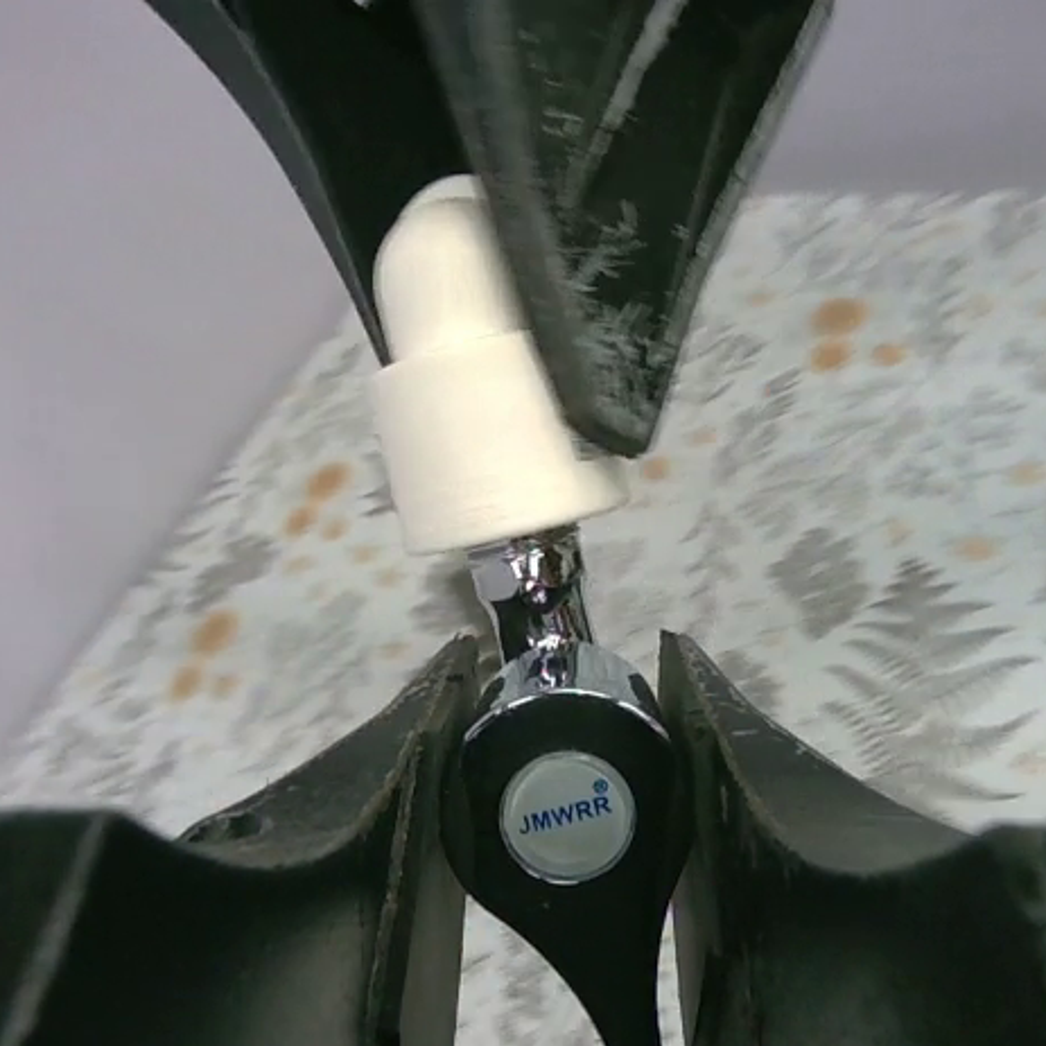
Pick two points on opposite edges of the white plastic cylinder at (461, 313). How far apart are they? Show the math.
Real size ≈ 5.6 cm
Edge pixels: (427, 189), (521, 533)
Apparent size = √((521 − 427)² + (533 − 189)²) = 357 px
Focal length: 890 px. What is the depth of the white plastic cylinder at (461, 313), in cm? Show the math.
Distance = focal length × real size / apparent size = 890 × 5.6 / 357 = 14.0 cm
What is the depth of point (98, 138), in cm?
63.7
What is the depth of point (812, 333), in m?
0.627
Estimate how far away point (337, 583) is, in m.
0.631
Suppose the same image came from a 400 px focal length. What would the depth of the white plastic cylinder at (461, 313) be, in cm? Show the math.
Distance = focal length × real size / apparent size = 400 × 5.6 / 357 = 6.3 cm
